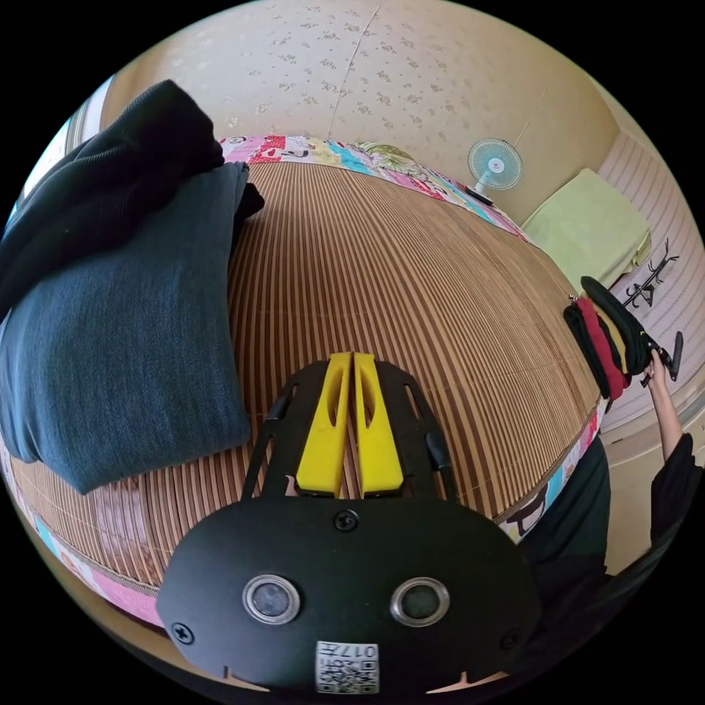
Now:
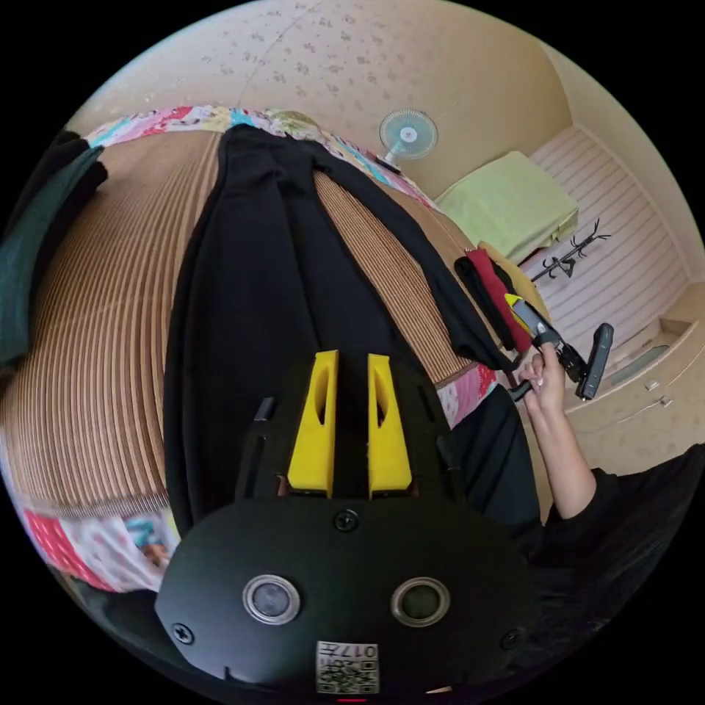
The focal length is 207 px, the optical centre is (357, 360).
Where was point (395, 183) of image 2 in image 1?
[497, 221]
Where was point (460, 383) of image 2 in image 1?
[581, 438]
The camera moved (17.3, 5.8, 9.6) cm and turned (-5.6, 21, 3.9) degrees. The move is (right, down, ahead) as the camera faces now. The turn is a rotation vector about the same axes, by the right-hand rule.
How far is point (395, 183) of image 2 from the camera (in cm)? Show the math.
In image 1: (497, 221)
Lens distortion: too large to triangulate
Depth by eye ~ 85.7 cm
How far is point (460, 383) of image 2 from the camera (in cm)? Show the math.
In image 1: (581, 438)
Lens distortion: too large to triangulate
Depth by eye ~ 28.2 cm
